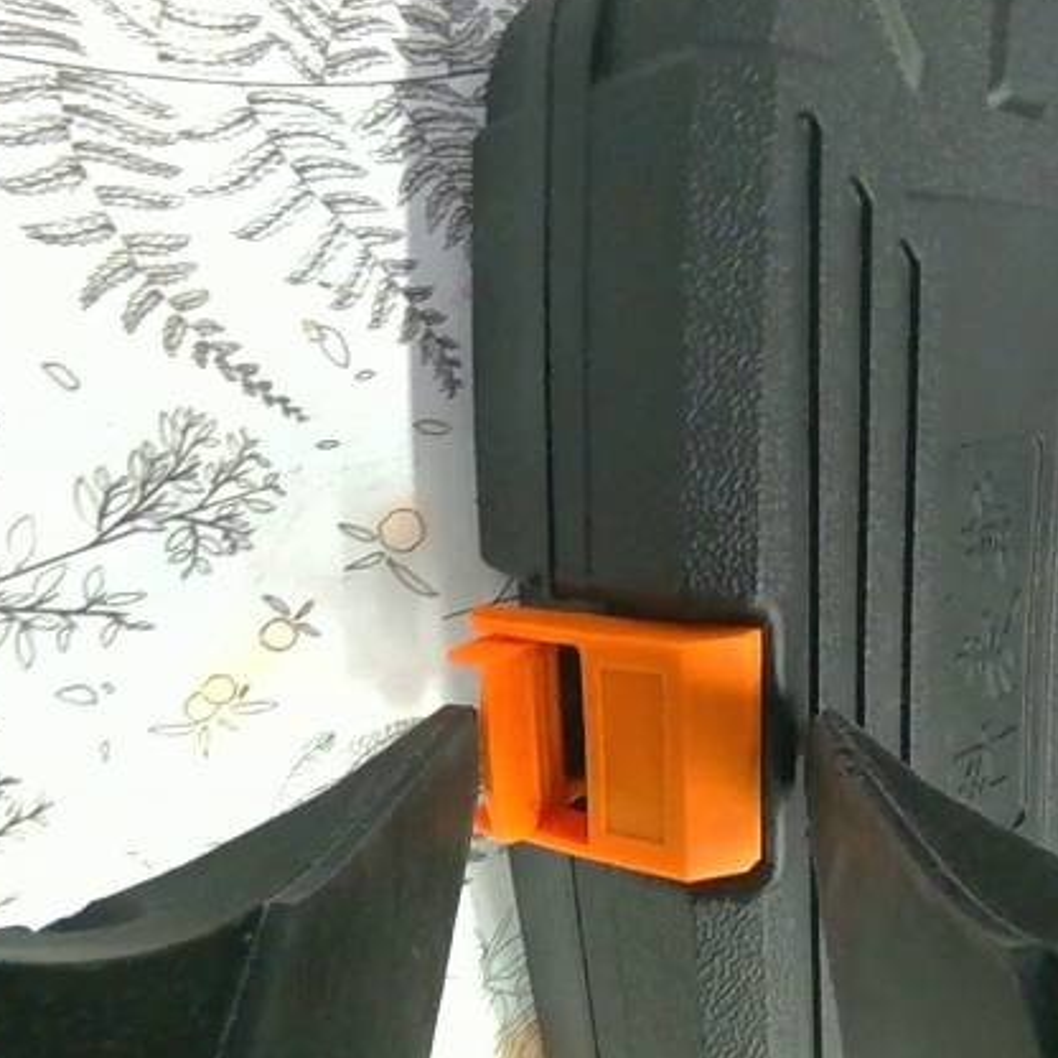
**Is the orange latch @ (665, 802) too wide to go between the gripper's fingers at their full opening of 90 mm? Yes or no?**
no

**Which way, up or down in the image, would the tool case @ (822, 242) have to slide to end up at the orange latch?**
down

